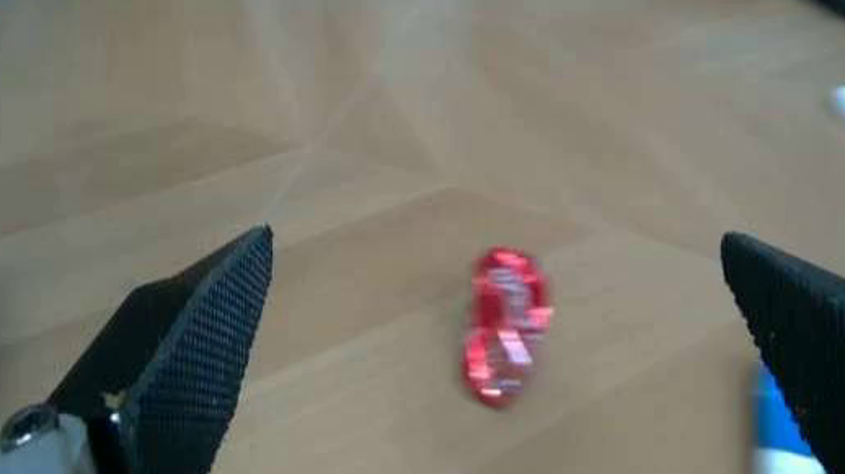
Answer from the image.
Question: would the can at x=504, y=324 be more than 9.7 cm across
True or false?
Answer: false

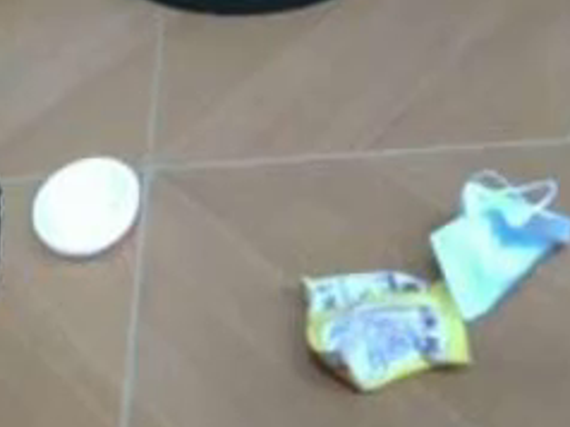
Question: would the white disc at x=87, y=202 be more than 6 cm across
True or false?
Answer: true

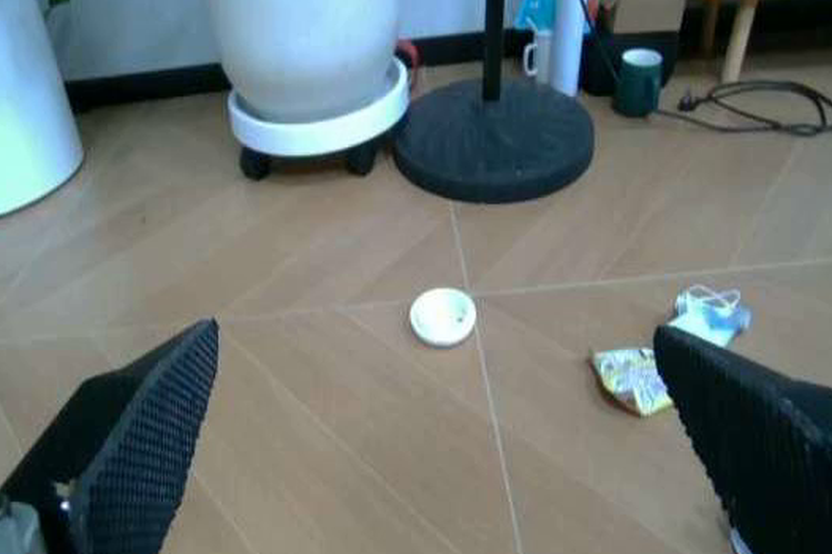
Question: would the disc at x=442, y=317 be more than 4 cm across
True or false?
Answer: true

